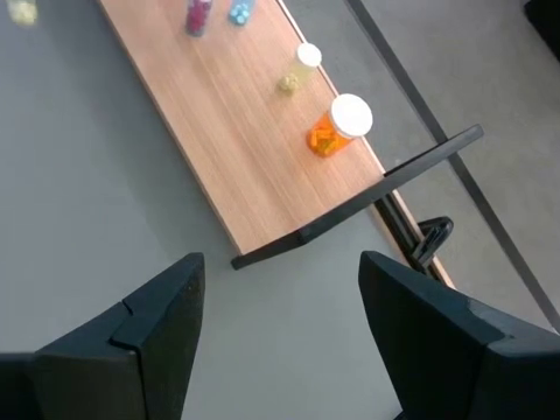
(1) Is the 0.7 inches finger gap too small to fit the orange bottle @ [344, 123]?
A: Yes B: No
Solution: A: Yes
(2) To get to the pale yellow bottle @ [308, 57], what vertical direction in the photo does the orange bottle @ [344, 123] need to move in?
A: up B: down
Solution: A: up
